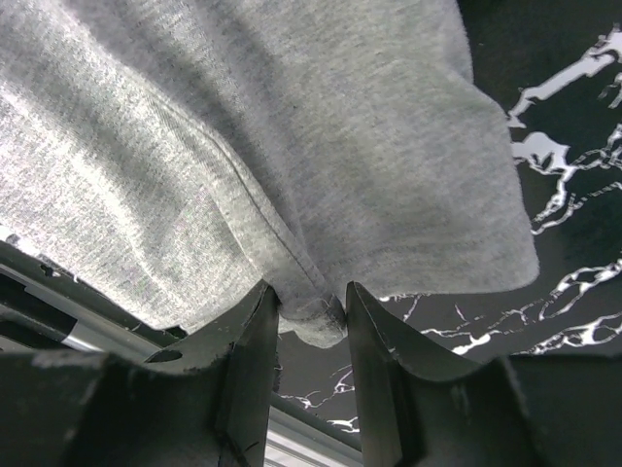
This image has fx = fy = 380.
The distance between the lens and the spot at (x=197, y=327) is 183 mm.
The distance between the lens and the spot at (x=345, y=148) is 133 mm.
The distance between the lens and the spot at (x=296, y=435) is 317 mm.
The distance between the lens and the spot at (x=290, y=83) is 125 mm.
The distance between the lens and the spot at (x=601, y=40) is 124 mm.
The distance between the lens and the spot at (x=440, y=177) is 130 mm.
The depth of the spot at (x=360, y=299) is 117 mm.
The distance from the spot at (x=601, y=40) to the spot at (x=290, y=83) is 103 mm.
